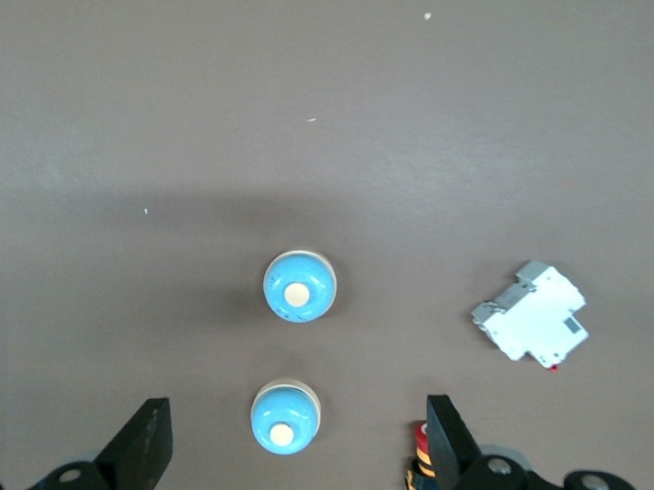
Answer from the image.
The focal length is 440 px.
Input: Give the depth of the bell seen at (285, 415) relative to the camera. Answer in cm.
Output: Approx. 36.9 cm.
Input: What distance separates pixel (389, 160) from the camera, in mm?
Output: Approx. 373 mm.
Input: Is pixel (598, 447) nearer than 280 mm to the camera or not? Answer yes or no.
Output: No.
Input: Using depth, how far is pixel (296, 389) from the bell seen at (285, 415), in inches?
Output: Approx. 1.0 in.
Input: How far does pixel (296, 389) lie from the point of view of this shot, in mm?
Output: Approx. 387 mm.
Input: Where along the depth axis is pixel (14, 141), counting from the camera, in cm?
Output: Approx. 38.1 cm.
